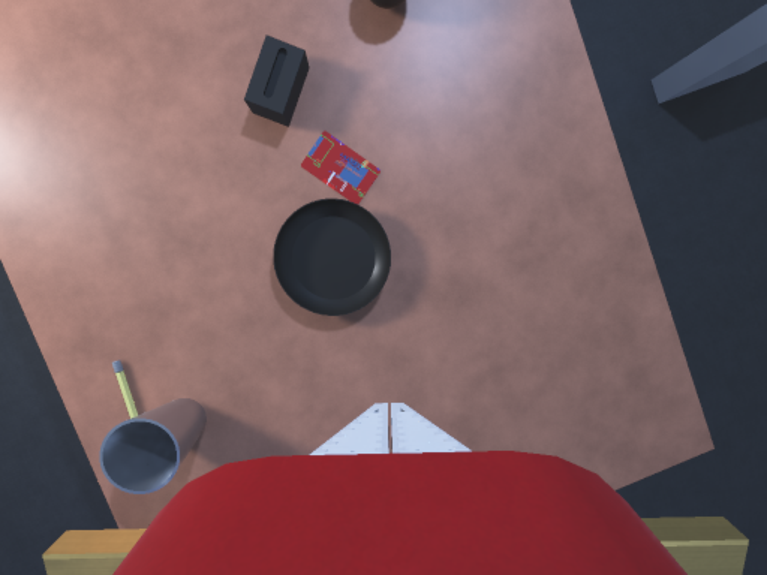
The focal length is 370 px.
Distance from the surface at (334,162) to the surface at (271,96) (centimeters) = 10
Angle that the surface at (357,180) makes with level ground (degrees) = 0
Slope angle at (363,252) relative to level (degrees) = 0
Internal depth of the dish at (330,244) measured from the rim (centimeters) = 2
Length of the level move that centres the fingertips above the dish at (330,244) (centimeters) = 8
